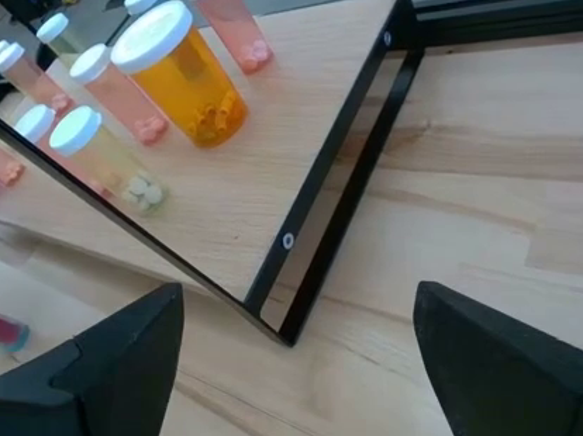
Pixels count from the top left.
TCP approach offset of the larger-capped orange bottle located at (180, 72) (centimetres) = 11.7
Image up/down needed from the gripper's centerline for the larger-capped orange bottle located at (180, 72) = up
side shift to align with the larger-capped orange bottle located at (180, 72) (centimetres; positive means right) = -4.1
